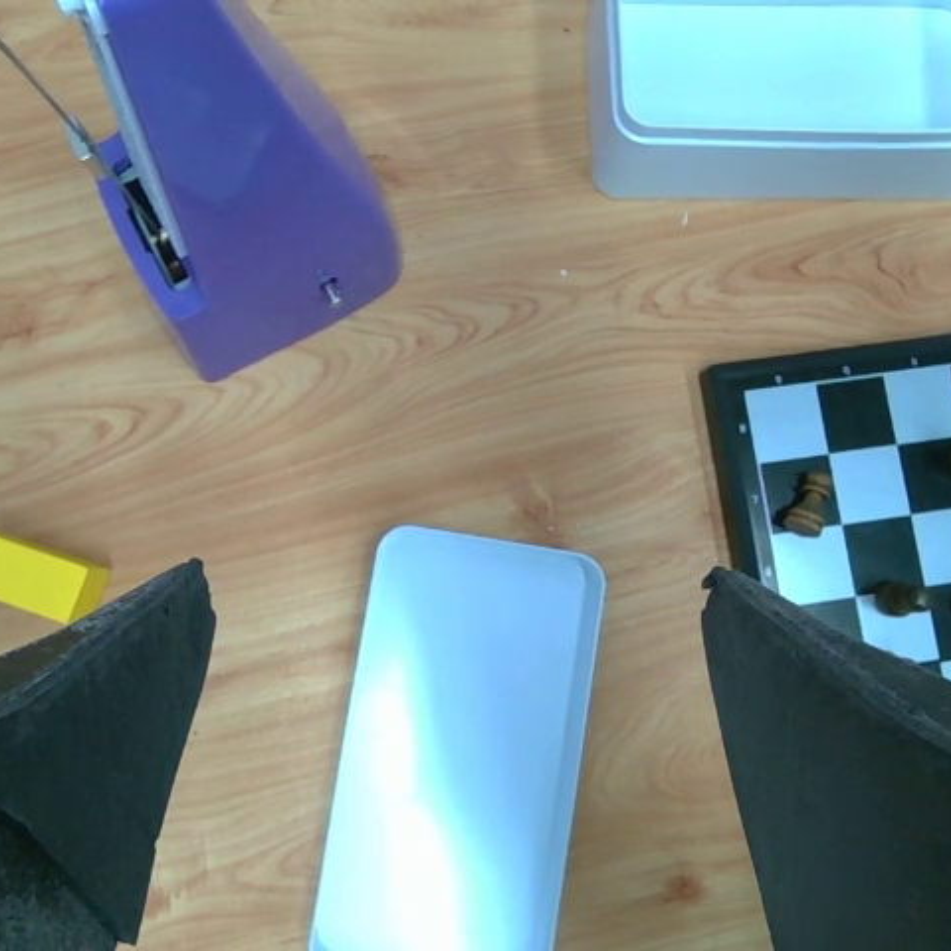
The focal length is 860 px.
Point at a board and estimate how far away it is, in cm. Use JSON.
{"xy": [860, 415], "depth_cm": 38.0}
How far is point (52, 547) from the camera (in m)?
0.38
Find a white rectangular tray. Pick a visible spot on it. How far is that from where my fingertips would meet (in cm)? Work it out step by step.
Where the fingertips would meet: at (457, 584), depth ≈ 14.9 cm
White rectangular tray: at (482, 625), depth ≈ 37.6 cm
Forward = object depth - fingertip depth = 37.6 - 14.9 = 22.7 cm
Right of the fingertips ≈ 0.9 cm
Down from the fingertips ≈ 4.5 cm
Distance = √(forward² + right² + down²) = √(22.7² + 0.9² + 4.5²) = 23.2 cm
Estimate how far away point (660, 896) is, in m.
0.37
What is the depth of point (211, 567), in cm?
37.9
